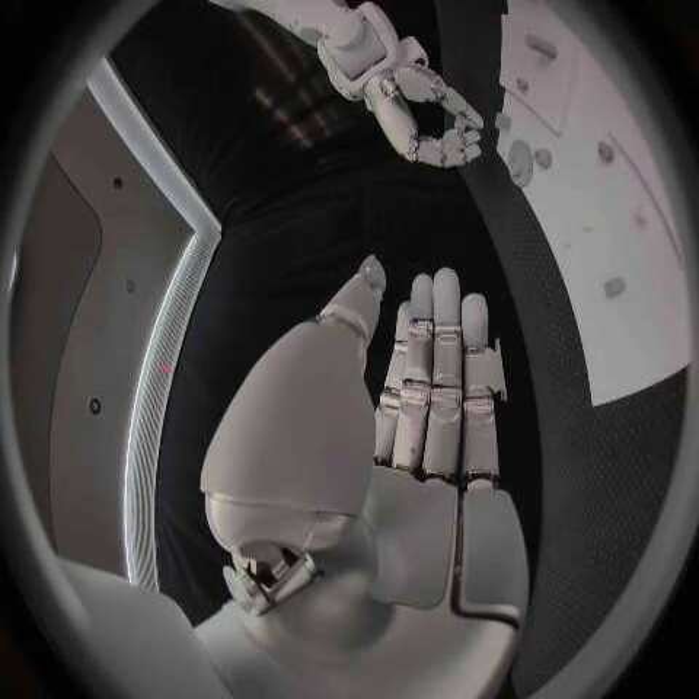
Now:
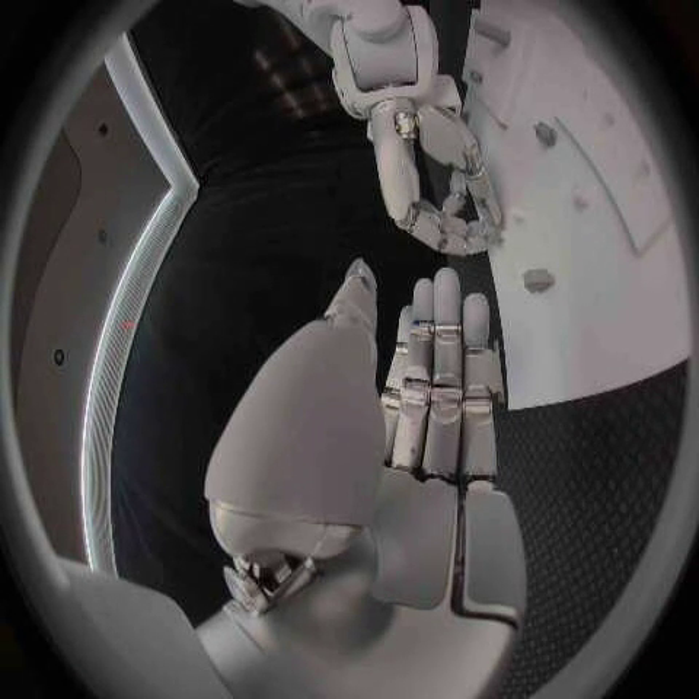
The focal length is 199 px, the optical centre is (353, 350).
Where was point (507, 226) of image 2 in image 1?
[573, 234]
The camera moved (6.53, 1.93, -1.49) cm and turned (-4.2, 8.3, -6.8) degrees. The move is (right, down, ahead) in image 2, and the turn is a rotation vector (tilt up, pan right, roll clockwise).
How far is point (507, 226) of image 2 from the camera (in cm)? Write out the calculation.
Same point in image 1: (573, 234)
Lens distortion: too large to triangulate
Depth ≈ 15.7 cm
